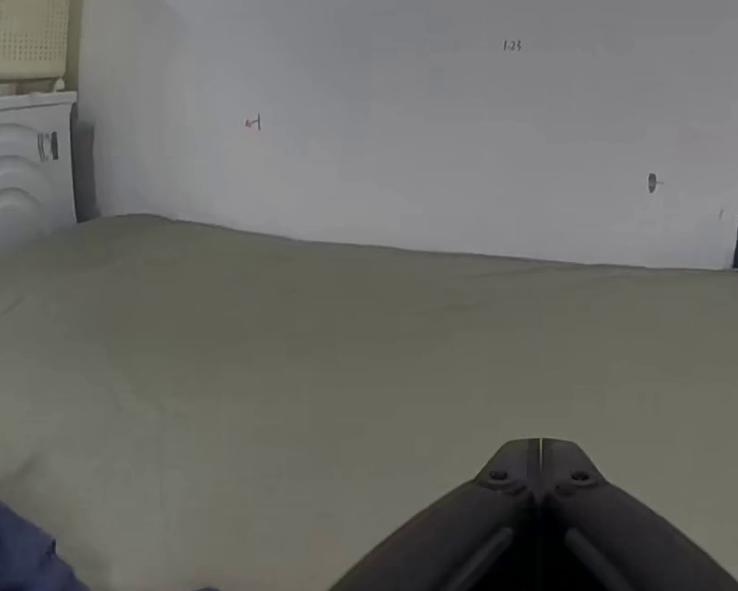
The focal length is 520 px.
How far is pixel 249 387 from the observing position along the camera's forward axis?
2.018 ft

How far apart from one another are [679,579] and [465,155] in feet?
3.693

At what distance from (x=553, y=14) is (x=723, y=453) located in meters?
0.934

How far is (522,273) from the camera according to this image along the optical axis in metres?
0.983

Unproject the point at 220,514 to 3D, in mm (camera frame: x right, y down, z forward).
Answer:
(-135, 183, 421)

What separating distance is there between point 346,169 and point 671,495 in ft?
3.324

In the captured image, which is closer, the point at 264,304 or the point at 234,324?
the point at 234,324

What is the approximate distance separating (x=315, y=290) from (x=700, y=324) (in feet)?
2.122

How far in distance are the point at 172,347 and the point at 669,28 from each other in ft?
3.621

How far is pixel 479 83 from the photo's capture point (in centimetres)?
104.9

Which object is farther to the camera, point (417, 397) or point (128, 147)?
point (128, 147)

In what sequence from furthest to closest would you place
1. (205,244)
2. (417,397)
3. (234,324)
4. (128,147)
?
(128,147) > (205,244) > (234,324) > (417,397)

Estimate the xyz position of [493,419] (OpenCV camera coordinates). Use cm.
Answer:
(12.5, 13.2, 53.1)

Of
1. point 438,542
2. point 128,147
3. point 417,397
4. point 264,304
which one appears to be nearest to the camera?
point 438,542

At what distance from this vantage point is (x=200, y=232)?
131.5 centimetres

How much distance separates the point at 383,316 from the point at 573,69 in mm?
669

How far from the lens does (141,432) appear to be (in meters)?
0.525

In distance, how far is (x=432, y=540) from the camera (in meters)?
0.079

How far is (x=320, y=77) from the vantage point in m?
1.169

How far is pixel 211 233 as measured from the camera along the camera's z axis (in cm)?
129.7

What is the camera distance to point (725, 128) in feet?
2.918

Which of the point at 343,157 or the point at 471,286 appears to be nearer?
the point at 471,286

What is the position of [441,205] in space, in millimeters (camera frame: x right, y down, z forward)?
(163, -204, 1169)
